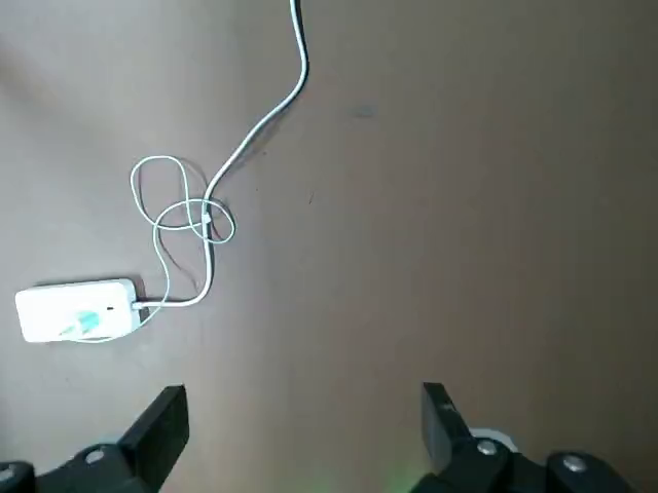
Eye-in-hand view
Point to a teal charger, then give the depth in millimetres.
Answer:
(87, 323), 632 mm
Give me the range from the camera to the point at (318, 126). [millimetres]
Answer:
605 mm
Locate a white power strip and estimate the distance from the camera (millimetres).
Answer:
(50, 311), 631 mm
